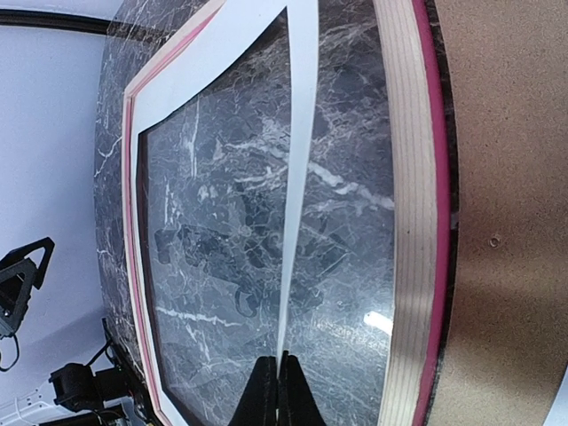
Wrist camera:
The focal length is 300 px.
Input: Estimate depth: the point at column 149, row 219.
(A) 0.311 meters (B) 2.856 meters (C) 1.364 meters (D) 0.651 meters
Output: A
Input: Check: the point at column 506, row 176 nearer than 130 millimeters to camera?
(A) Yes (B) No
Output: A
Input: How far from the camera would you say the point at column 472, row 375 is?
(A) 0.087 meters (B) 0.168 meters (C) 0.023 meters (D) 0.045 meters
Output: A
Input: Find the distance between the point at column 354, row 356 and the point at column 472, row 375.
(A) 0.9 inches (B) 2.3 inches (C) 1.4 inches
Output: B
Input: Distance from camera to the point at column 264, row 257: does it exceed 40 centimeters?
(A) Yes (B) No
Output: B
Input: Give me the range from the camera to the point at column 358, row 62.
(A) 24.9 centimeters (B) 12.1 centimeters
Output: B
